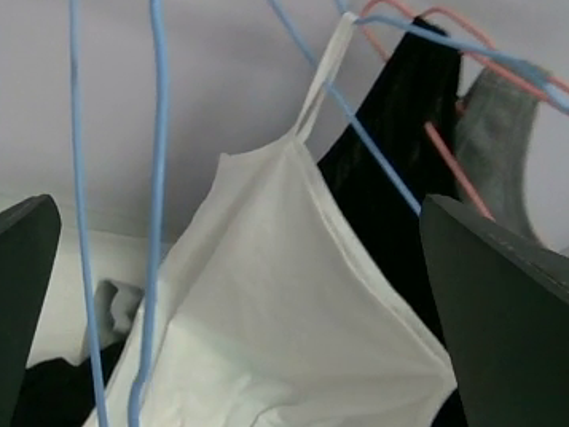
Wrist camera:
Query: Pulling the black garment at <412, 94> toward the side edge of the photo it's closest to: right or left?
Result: right
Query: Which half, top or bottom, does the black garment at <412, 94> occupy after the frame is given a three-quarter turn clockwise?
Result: top
